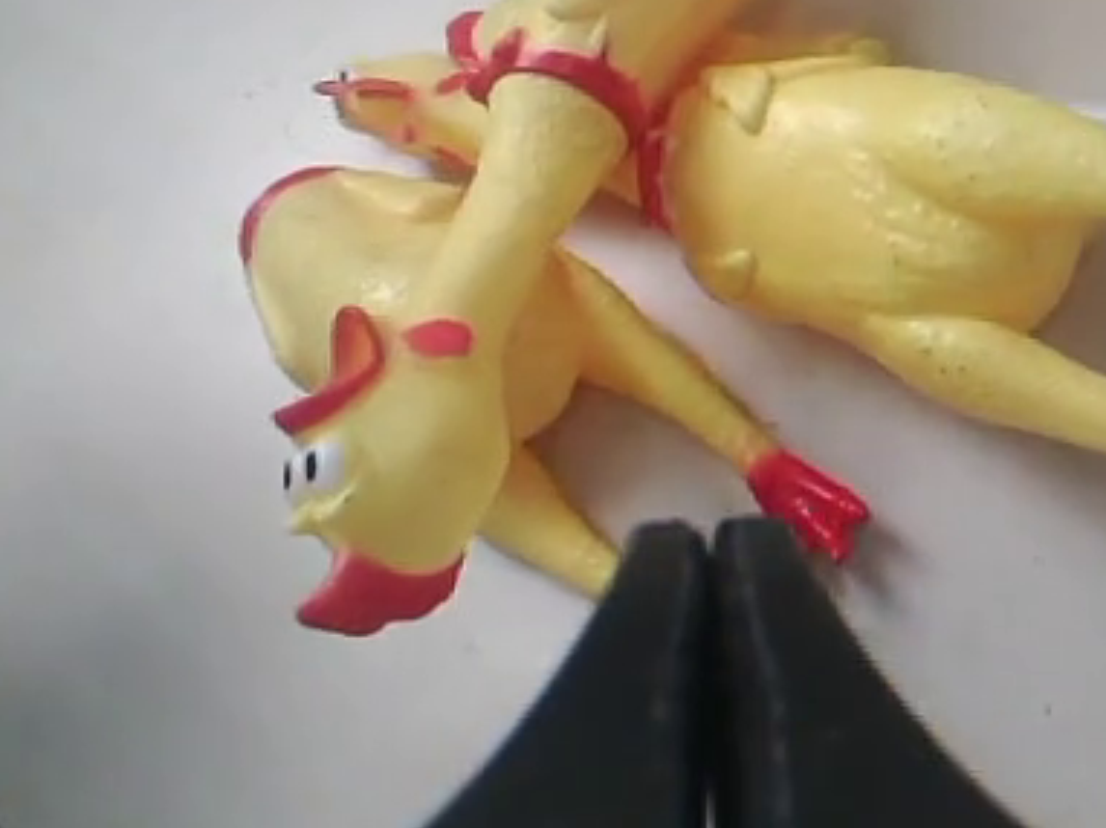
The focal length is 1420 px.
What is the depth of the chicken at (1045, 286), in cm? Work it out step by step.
Real span ~ 8.2 cm
Edge pixels: (996, 421), (1105, 125)
Apparent span = sqrt((1105 - 996)**2 + (421 - 125)**2) = 315 px
Depth = focal length * real span / apparent span = 1420 * 8.2 / 315 = 37.0 cm
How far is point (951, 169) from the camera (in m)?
0.359
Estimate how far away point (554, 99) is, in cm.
39.3
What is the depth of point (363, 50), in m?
0.562
